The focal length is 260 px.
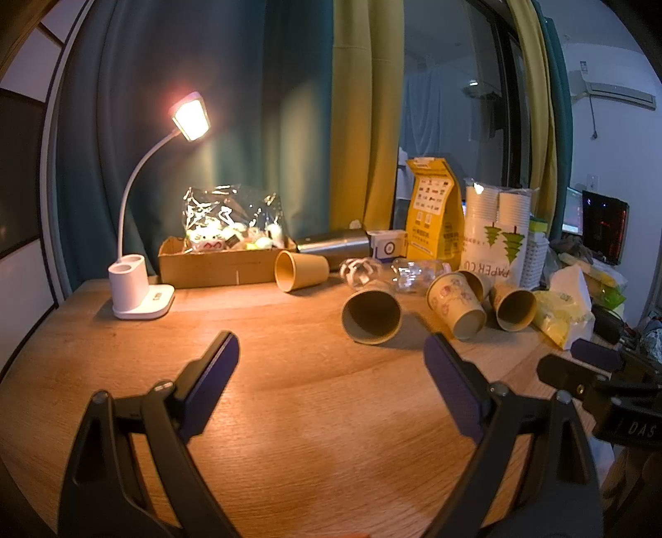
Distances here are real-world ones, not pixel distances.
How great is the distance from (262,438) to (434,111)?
5.764 ft

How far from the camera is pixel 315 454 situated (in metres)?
0.15

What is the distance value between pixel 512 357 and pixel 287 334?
0.992 ft

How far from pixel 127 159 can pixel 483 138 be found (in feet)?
5.38

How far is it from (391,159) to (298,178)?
0.22m

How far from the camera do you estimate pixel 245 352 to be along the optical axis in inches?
10.52

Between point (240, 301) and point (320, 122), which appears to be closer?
point (240, 301)

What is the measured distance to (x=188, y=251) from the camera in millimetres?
379

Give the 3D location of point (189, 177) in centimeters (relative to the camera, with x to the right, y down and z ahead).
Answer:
(-27.2, -18.0, 41.7)

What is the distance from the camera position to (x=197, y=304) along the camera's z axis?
0.36 metres

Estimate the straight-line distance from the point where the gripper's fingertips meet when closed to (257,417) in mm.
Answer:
121

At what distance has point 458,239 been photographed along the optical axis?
0.51 meters

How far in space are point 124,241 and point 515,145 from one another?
1.56 m

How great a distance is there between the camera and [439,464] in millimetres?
140

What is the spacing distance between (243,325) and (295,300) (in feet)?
0.34

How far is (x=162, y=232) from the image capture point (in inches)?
17.00

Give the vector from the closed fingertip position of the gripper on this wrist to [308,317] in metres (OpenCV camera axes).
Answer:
(-0.030, 0.033, 0.225)

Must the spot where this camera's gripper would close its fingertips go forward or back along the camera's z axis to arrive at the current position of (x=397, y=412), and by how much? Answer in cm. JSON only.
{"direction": "forward", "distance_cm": 6.7}

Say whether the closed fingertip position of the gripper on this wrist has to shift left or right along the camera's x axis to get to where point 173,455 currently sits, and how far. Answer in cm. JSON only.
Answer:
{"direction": "left", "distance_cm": 4.0}

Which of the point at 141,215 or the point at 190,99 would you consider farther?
the point at 141,215

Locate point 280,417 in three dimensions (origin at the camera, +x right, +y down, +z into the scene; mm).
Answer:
(-41, 125, 187)

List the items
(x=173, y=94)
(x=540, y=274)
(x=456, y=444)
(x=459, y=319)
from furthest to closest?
(x=540, y=274), (x=173, y=94), (x=459, y=319), (x=456, y=444)

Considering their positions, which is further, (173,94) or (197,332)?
(173,94)

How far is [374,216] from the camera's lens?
0.59m

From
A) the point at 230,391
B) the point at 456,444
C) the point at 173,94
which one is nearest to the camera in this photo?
the point at 456,444

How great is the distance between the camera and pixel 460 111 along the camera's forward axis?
121.3 cm

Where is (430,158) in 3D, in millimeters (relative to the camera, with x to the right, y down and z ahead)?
(212, -235, 472)
